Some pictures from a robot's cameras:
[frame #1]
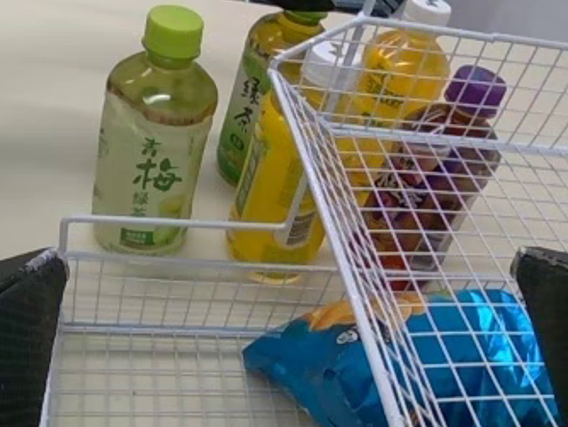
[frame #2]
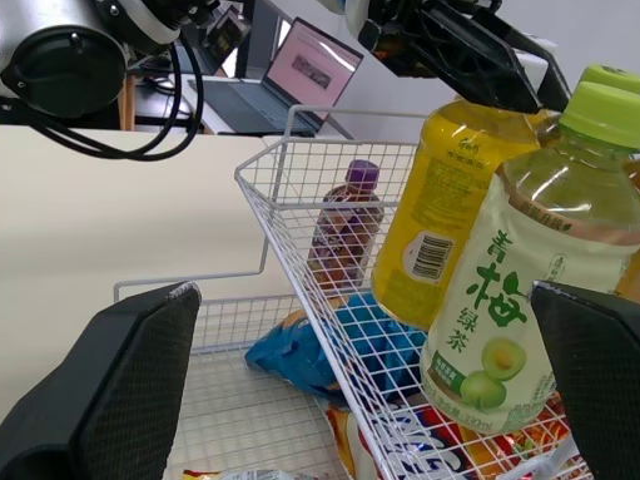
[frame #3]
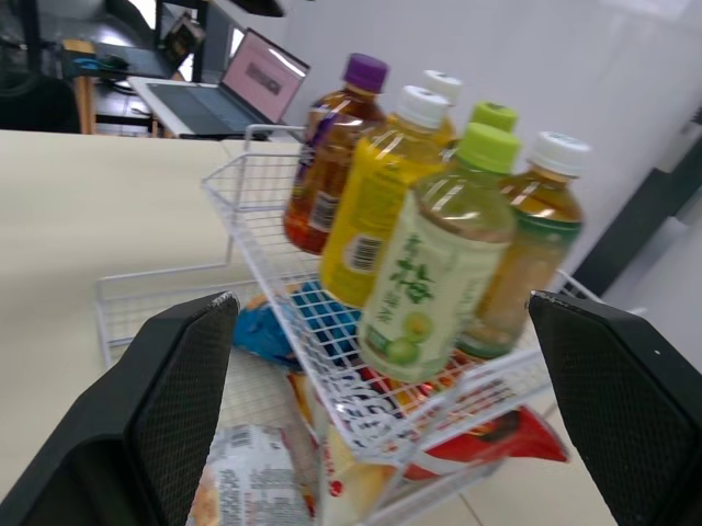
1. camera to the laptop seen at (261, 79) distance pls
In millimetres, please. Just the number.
1236
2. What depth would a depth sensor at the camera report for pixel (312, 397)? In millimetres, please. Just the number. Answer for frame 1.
292
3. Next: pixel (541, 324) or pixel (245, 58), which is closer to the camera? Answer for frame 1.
pixel (541, 324)
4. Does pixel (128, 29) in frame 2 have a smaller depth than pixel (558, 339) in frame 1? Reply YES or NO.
NO.
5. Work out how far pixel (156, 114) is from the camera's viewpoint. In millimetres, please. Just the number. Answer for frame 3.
1090
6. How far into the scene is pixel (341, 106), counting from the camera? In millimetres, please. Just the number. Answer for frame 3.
294
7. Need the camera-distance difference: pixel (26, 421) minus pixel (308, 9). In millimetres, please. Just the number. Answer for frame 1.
-308
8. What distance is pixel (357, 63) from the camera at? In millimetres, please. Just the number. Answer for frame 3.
285
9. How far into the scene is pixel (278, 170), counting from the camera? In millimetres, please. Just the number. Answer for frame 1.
364
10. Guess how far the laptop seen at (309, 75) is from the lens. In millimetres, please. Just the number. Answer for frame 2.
1265
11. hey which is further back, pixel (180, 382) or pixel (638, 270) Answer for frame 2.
pixel (638, 270)
